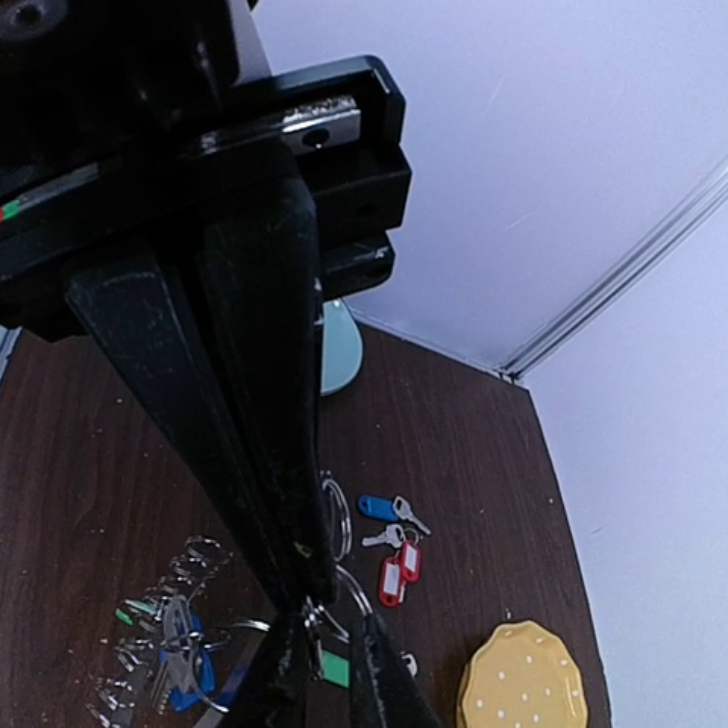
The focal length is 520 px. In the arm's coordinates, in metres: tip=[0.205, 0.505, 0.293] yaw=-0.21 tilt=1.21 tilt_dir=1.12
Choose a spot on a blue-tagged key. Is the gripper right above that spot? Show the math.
Blue-tagged key: pixel (372, 507)
Going straight down, the gripper lands at: (105, 690)
Gap right in the image ≈ 0.218 m
Gap up in the image ≈ 0.194 m
Image right, in the arm's axes = (cos(yaw), sin(yaw)) = (cos(-0.21), sin(-0.21)) = (0.978, -0.208)
Image up, in the arm's axes = (-sin(yaw), cos(yaw)) = (0.208, 0.978)
Move = gap right · image right + gap up · image up = 0.218 · (0.978, -0.208) + 0.194 · (0.208, 0.978) = (0.254, 0.144) m
Goal = tip + move = (0.205, 0.505) + (0.254, 0.144) = (0.459, 0.649) m
Distance to move = √(0.254² + 0.144²) = 0.292 m
Lined up (within 0.02 m)? 0.292 ≥ 0.02, so no
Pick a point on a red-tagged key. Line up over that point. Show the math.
Red-tagged key: pixel (393, 584)
Going straight down, the gripper lands at: (105, 690)
Gap right in the image ≈ 0.239 m
Gap up in the image ≈ 0.118 m
Image right, in the arm's axes = (cos(yaw), sin(yaw)) = (cos(-0.21), sin(-0.21)) = (0.978, -0.208)
Image up, in the arm's axes = (-sin(yaw), cos(yaw)) = (0.208, 0.978)
Move = gap right · image right + gap up · image up = 0.239 · (0.978, -0.208) + 0.118 · (0.208, 0.978) = (0.258, 0.066) m
Goal = tip + move = (0.205, 0.505) + (0.258, 0.066) = (0.463, 0.571) m
Distance to move = √(0.258² + 0.066²) = 0.266 m
Lined up before the move (within 0.02 m)? 0.266 ≥ 0.02, so no
